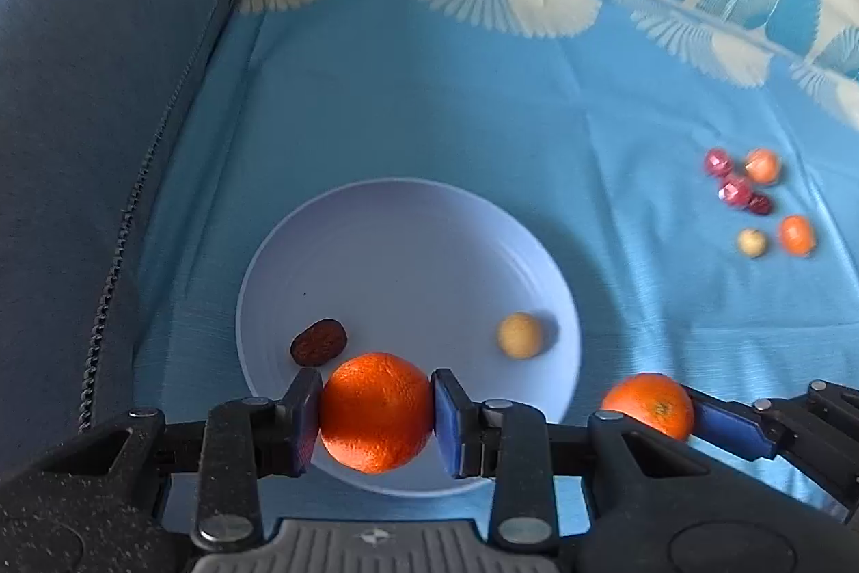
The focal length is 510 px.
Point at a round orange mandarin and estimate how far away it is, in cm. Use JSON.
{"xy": [375, 409], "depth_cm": 13.1}
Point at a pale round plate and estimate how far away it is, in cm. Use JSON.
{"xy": [326, 238], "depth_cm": 31.8}
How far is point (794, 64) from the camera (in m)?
0.56
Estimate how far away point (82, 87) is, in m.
0.24
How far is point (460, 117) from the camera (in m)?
0.41
